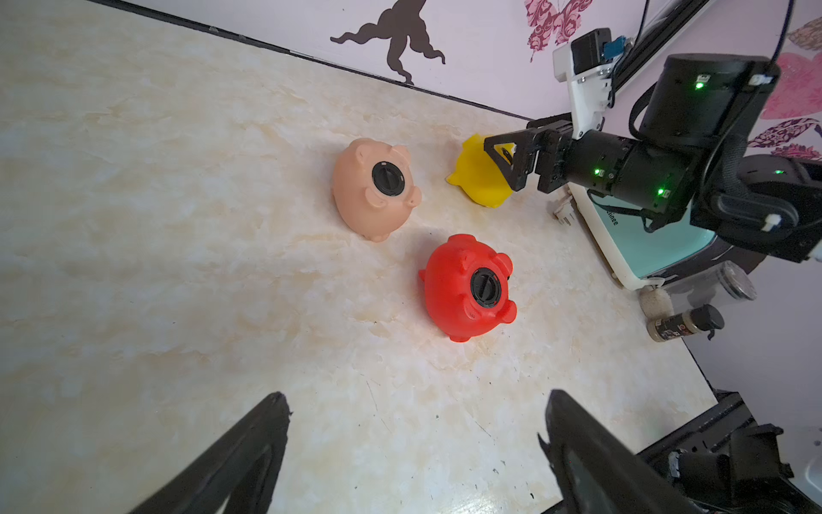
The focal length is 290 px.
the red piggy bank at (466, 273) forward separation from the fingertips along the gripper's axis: 21.1 centimetres.
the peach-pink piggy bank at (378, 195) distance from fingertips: 26.0 centimetres.
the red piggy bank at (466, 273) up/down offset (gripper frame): 8.3 centimetres down.
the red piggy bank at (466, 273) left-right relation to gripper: Right.
